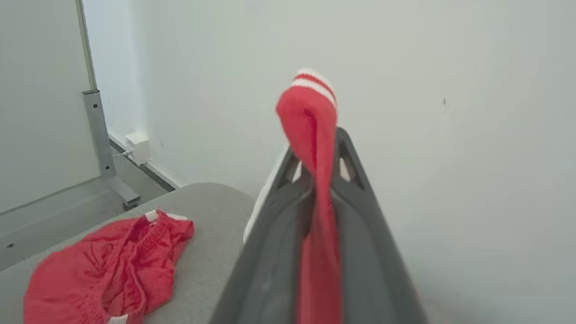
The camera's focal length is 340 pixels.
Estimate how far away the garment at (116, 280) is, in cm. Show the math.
Physical size ≈ 17.8 cm
Opposite edges: (30, 280), (173, 280)
Apparent size = 173 - 30 = 143 px
Distance from the camera = focal length × physical size / apparent size = 340 × 17.8 / 143 = 42.3 cm
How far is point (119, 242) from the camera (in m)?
0.464
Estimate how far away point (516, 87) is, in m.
0.438
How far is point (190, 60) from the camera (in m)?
0.884
